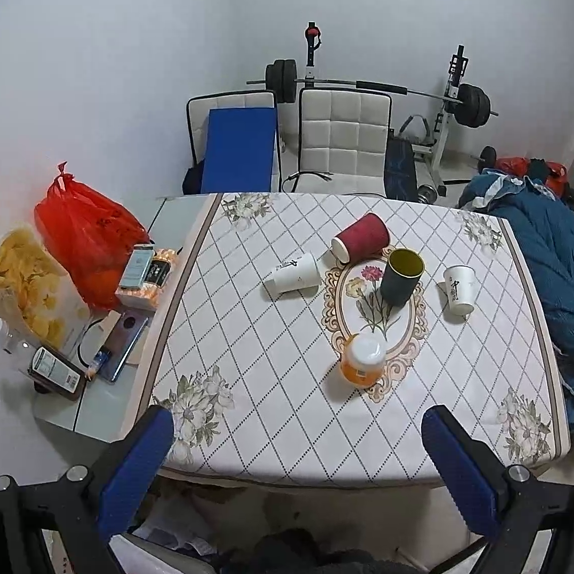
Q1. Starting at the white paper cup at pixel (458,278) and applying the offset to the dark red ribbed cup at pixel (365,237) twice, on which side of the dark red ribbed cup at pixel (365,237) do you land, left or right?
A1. left

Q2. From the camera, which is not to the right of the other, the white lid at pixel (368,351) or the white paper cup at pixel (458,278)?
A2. the white lid

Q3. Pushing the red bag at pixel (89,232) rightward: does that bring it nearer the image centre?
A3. yes

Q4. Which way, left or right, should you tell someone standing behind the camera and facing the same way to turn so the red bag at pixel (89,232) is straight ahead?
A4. left

